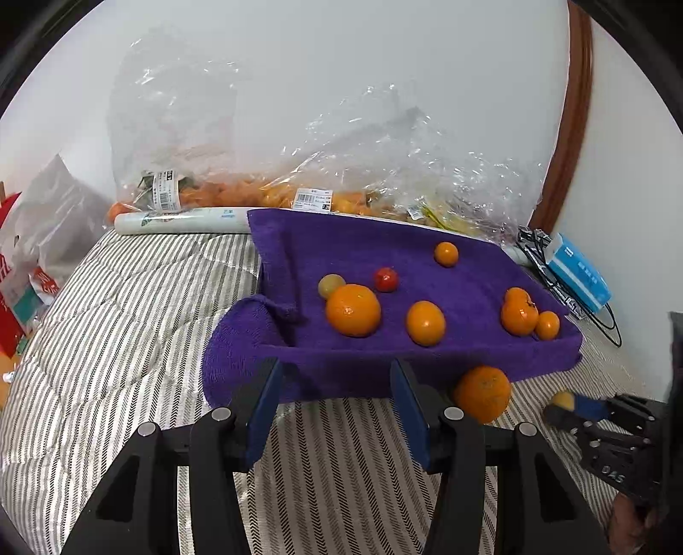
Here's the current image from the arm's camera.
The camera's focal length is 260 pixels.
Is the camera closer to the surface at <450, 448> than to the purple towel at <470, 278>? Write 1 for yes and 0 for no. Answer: 1
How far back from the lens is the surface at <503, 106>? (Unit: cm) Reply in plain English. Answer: It's roughly 37.2 cm from the lens.
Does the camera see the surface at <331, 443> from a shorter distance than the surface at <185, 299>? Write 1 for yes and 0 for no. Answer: 1
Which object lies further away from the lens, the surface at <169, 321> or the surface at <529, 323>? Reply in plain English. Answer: The surface at <529, 323>.
